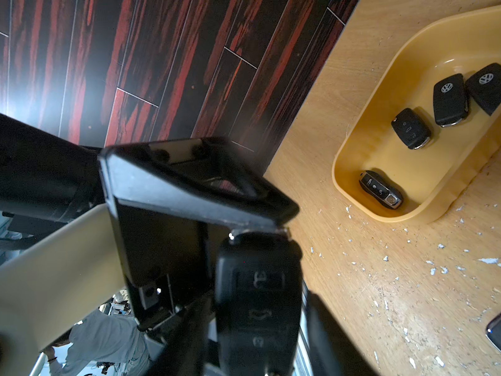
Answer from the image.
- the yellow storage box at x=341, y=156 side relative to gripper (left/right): Right
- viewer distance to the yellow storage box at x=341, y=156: 0.360 m
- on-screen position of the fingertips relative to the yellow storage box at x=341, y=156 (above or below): Below
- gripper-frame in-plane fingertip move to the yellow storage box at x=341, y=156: Right 0.150 m and down 0.030 m
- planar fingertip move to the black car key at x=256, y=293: Right 0.001 m and up 0.015 m
